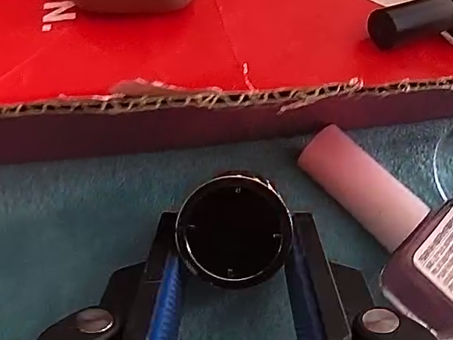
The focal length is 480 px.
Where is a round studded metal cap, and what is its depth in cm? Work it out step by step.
Location: (234, 242)
Opposite edges: (178, 249), (290, 214)
Size in the image = sqrt((290 - 178)^2 + (249 - 214)^2) = 117 px
Real size ≈ 2.7 cm
Depth = focal length * real size / size in the image = 480 * 2.7 / 117 = 11.1 cm
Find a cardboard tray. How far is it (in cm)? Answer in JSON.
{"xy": [50, 120], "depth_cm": 10.3}
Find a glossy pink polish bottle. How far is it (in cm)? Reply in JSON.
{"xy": [425, 242], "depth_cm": 12.2}
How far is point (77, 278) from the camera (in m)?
0.117
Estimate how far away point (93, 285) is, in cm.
11.6
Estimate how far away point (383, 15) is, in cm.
18.2
